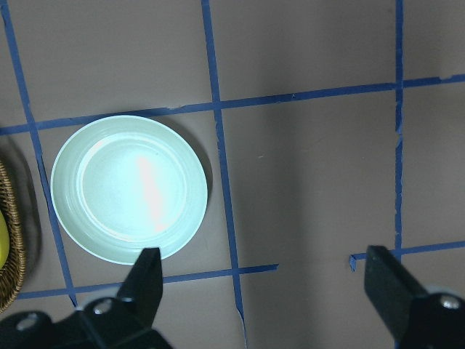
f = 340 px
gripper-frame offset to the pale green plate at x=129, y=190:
Left: 0.163 m, down: 0.045 m, forward: 0.287 m.
